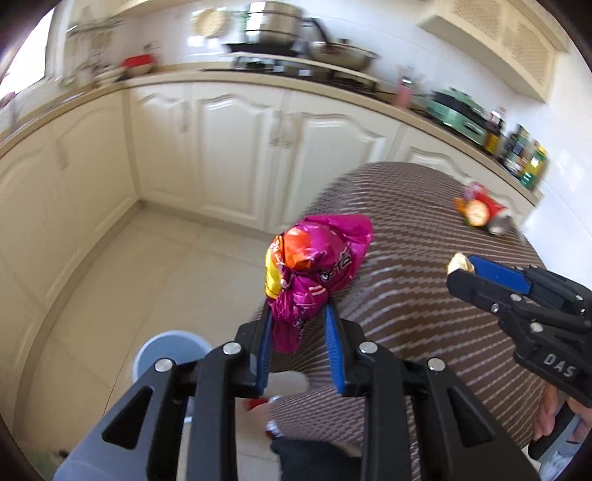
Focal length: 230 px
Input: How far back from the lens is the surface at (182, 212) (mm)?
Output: Its depth is about 1146 millimeters.
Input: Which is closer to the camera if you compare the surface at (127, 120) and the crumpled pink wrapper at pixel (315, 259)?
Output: It looks like the crumpled pink wrapper at pixel (315, 259) is nearer.
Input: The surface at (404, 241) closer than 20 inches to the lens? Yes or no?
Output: yes
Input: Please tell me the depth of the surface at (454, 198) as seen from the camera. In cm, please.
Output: The depth is 35.9 centimeters.
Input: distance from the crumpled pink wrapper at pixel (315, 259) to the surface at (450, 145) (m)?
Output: They're about 0.844 meters apart.
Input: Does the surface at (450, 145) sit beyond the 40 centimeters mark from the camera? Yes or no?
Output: yes
